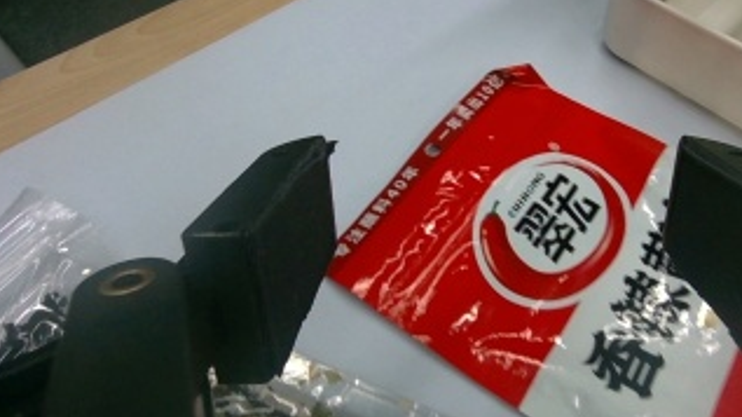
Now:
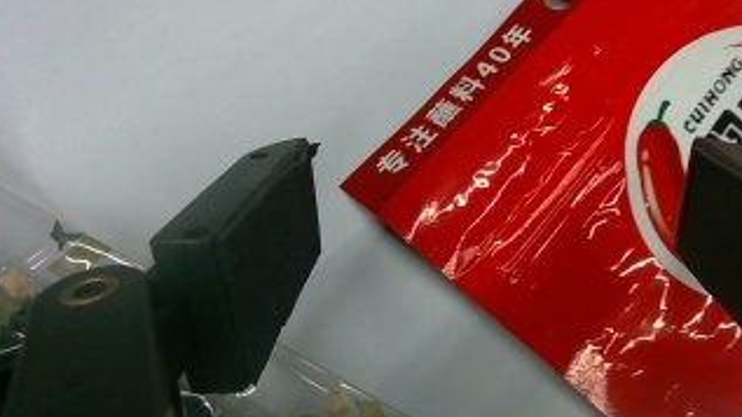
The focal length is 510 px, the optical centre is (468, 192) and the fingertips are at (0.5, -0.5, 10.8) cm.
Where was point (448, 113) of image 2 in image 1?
[372, 220]
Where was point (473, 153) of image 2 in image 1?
[387, 242]
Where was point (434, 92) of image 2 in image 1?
[364, 209]
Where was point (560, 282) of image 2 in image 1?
[440, 309]
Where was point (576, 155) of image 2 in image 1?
[446, 237]
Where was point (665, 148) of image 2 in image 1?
[497, 227]
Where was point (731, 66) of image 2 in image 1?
[537, 177]
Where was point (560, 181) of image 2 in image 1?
[438, 253]
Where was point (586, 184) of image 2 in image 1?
[453, 253]
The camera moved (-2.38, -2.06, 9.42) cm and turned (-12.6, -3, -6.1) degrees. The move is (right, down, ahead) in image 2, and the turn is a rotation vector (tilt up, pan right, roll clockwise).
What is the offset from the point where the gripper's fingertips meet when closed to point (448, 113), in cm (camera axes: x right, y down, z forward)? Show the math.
Same point in image 1: (372, 220)
Lens distortion: small
Without the rotation = (372, 220) rotated by (12.6, 3, 6.1) degrees = (402, 98)
Disparity in x = 402 - 448 = -46 px
Pixels from centre = 402 - 468 = -66 px
Depth = (focal length × move right - pixels from centre × move ahead) / disparity = (510 × (-2.38) - (-66) × 9.42) / (-46) = (-1213.8 - (-621.72)) / (-46) = -592.08 / (-46) = 12.9 cm
Right of the camera = (x - centre x) × depth / focal length = (448 - 468) × 12.9 / 510 = -0.5 cm
Down from the camera = (y - centre y) × depth / focal length = (113 - 192) × 12.9 / 510 = -2.0 cm
From the fingertips = (right, down, depth) - fingertips = (-0.5, -2.0, 12.9) - (0.5, -0.5, 10.8) = (-1.0, -1.5, 2.1) cm
Between the fingers? no
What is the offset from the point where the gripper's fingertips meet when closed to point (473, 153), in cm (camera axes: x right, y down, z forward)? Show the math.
Same point in image 1: (387, 242)
Lens distortion: small
Without the rotation = (387, 242) rotated by (12.6, 3, 6.1) degrees = (415, 122)
Disparity in x = 415 - 473 = -58 px
Pixels from centre = 415 - 468 = -53 px
Depth = (focal length × move right - pixels from centre × move ahead) / disparity = (510 × (-2.38) - (-53) × 9.42) / (-58) = (-1213.8 - (-499.26)) / (-58) = -714.54 / (-58) = 12.3 cm
Right of the camera = (x - centre x) × depth / focal length = (473 - 468) × 12.3 / 510 = 0.1 cm
Down from the camera = (y - centre y) × depth / focal length = (153 - 192) × 12.3 / 510 = -0.9 cm
From the fingertips = (right, down, depth) - fingertips = (0.1, -0.9, 12.3) - (0.5, -0.5, 10.8) = (-0.4, -0.4, 1.5) cm
Between the fingers? no
